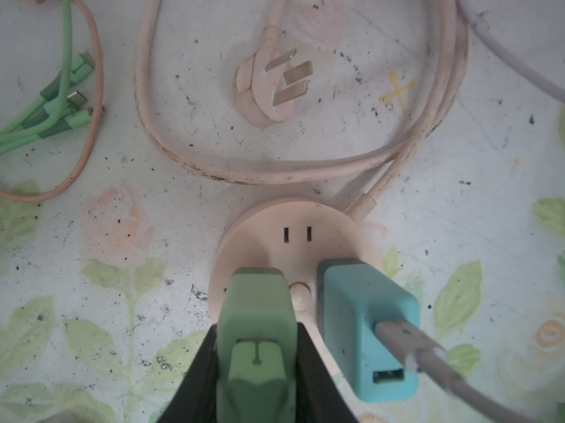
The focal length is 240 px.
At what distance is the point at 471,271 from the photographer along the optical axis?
0.186 metres

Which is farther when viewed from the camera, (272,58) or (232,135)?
(232,135)

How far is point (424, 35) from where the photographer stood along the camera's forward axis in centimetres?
15.9

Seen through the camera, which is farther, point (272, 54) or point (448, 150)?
point (448, 150)

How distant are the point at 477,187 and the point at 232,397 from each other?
0.195 meters

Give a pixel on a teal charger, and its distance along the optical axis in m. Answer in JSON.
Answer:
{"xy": [366, 322], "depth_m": 0.095}

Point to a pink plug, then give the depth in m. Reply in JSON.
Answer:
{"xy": [267, 87], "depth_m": 0.122}

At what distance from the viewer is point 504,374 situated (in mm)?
200

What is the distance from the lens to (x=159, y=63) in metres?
0.134

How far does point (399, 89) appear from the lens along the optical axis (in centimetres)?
16.0

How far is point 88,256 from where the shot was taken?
14.1 centimetres

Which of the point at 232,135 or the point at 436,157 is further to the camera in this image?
the point at 436,157

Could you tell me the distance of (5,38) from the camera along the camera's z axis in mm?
119

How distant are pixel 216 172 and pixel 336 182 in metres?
0.078

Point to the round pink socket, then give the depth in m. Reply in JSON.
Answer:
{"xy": [296, 234], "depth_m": 0.130}

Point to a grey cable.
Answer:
(423, 356)

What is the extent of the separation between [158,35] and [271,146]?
92 mm

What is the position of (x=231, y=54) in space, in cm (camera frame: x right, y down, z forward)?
(-3.2, -9.1, 14.1)

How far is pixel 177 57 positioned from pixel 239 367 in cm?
15.5

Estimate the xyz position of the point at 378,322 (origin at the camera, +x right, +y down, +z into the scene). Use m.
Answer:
(0.035, 0.039, 0.094)

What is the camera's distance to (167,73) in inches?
5.35
